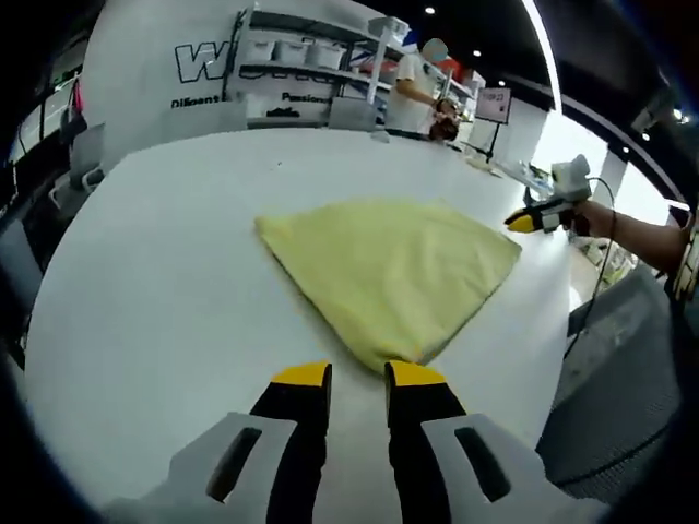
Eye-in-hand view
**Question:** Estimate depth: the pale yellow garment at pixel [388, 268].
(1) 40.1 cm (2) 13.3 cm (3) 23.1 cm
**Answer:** 3

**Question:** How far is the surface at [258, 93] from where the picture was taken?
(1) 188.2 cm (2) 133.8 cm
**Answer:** 1

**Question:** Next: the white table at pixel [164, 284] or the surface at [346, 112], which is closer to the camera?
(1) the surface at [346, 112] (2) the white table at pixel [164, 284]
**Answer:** 2

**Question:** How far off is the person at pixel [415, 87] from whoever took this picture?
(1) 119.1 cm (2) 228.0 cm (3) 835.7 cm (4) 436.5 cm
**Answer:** 1

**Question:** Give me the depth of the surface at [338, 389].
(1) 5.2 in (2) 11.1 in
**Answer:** 1

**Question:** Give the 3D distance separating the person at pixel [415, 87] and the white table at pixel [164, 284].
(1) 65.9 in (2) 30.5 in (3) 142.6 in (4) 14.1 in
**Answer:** 1

